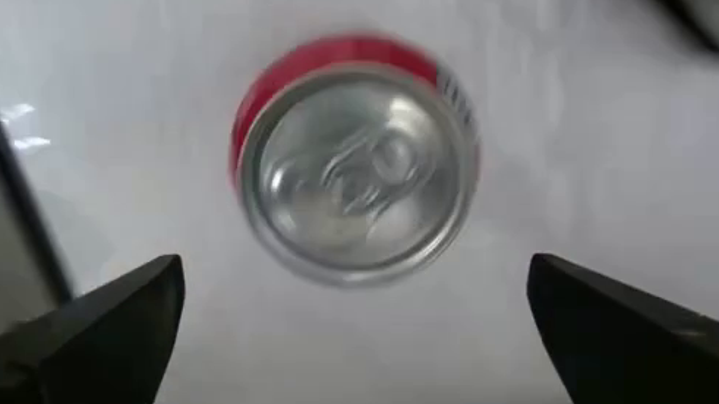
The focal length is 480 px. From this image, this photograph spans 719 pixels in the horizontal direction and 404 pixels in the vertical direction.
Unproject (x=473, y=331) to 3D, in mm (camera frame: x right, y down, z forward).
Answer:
(64, 73, 275)

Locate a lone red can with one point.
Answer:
(355, 174)

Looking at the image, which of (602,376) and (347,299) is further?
(347,299)

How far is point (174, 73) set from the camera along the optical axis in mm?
218

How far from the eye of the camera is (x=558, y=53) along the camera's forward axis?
0.726 feet

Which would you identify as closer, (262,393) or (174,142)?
(174,142)

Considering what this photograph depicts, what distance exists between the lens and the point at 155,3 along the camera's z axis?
0.21 metres

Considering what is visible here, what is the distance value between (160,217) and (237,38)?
4.08 inches

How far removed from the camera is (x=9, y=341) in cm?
5.8

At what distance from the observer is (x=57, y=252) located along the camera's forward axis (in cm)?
25.3

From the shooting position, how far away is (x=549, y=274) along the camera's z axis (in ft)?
0.36

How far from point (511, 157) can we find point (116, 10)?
19.9cm

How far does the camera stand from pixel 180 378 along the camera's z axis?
28.8 centimetres

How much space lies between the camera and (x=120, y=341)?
0.07 m

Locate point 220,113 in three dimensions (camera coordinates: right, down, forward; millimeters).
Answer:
(-68, -43, 226)

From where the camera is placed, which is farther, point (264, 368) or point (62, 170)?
point (264, 368)

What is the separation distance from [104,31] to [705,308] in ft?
1.11

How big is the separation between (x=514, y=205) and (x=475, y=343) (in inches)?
3.36
